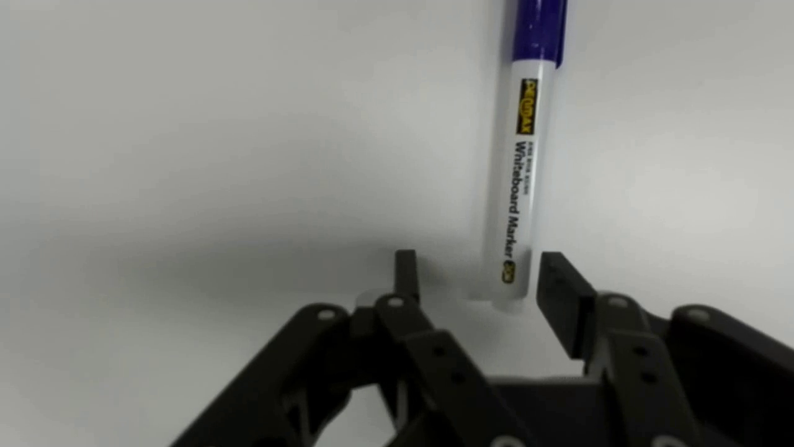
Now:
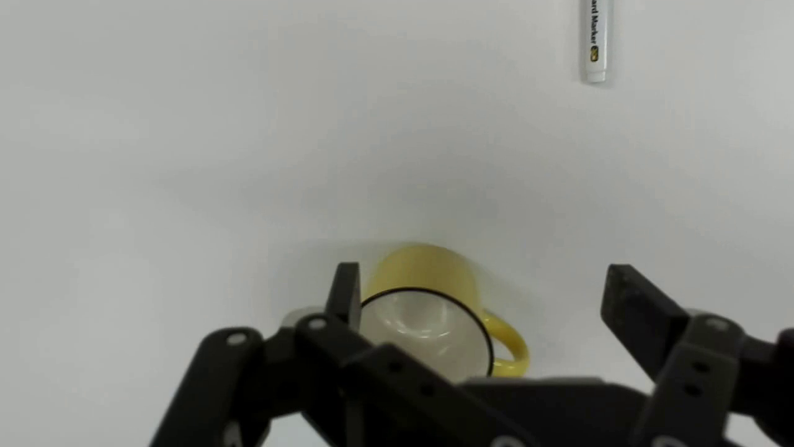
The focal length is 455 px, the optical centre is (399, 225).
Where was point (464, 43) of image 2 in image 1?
[302, 228]
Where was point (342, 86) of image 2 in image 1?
[33, 275]
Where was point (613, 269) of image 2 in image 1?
on the gripper
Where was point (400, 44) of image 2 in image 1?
[175, 212]
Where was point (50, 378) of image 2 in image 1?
out of view
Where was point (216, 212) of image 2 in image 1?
out of view
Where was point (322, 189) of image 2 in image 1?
out of view
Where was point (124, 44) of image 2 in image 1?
out of view
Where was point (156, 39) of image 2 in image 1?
out of view
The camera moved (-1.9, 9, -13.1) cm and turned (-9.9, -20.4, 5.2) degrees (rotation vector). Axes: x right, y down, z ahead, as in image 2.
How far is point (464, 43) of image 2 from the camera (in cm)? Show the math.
In image 1: (302, 228)
Lens distortion: small
Corrected for the turn = (302, 228) rotated by (9.9, 20.4, -5.2) degrees = (463, 150)
Parallax in y = 150 - 43 = 107 px
Pixels from centre = 150 - 225 = -75 px
Depth = (focal length * move down - pixels from centre * move ahead) / parallax = (455 * 9 - (-75) * (-13.1)) / 107 = (4095 - 982.5) / 107 = 3112.5 / 107 = 29.1 cm
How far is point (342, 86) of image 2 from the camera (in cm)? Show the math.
In image 1: (33, 275)
Lens distortion: small
Corrected for the turn = (33, 275) rotated by (9.9, 20.4, -5.2) degrees = (251, 214)
Parallax in y = 214 - 86 = 128 px
Pixels from centre = 214 - 225 = -11 px
Depth = (focal length * move down - pixels from centre * move ahead) / parallax = (455 * 9 - (-11) * (-13.1)) / 128 = (4095 - 144.1) / 128 = 3950.9 / 128 = 30.9 cm
